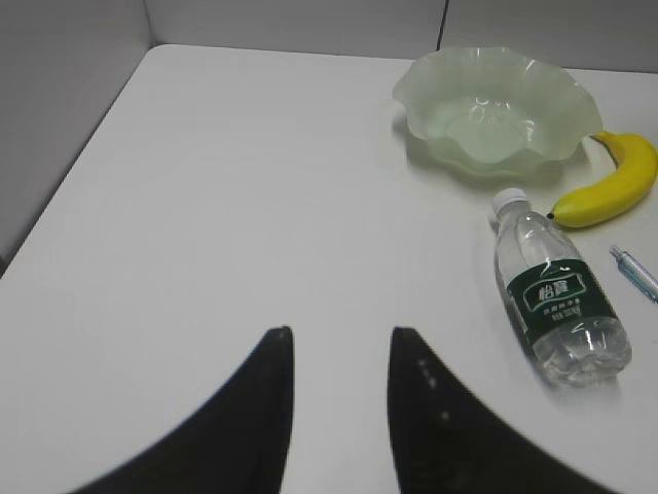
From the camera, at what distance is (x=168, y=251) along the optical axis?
1.501 ft

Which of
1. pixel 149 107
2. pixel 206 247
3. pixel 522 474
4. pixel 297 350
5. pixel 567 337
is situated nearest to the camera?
pixel 522 474

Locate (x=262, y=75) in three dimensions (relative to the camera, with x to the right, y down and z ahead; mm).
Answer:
(-87, -199, 665)

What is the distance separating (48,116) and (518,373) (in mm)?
480

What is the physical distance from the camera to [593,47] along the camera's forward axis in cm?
67.5

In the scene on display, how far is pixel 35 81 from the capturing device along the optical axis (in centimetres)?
47.1

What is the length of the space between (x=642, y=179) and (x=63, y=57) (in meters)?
0.585

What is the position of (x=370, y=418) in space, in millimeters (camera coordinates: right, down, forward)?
(29, 134, 358)

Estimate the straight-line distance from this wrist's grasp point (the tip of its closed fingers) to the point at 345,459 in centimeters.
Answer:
24.9

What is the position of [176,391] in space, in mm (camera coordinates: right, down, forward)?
(-111, 119, 369)

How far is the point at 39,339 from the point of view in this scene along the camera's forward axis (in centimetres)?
39.6

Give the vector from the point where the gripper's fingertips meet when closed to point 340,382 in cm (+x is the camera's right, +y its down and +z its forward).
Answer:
(0.6, 7.9, 25.6)

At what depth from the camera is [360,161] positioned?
550 millimetres

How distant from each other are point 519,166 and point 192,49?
468mm

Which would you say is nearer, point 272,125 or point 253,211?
point 253,211

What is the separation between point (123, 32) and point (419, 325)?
50.7 centimetres

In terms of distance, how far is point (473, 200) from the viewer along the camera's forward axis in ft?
1.678

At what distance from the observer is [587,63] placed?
691 millimetres

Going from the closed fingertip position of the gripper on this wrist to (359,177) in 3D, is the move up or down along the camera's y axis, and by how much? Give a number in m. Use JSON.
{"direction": "up", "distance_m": 0.088}

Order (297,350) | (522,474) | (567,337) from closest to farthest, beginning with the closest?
1. (522,474)
2. (567,337)
3. (297,350)

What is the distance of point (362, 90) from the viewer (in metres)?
0.647

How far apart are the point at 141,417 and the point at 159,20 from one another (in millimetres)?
538

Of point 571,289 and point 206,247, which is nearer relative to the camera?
point 571,289

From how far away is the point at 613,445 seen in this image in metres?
0.349

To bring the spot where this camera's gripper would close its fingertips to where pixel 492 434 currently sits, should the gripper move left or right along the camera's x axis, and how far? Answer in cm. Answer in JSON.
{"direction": "right", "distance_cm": 2.1}

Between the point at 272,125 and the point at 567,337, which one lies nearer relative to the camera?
the point at 567,337

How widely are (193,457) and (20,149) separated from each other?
478mm
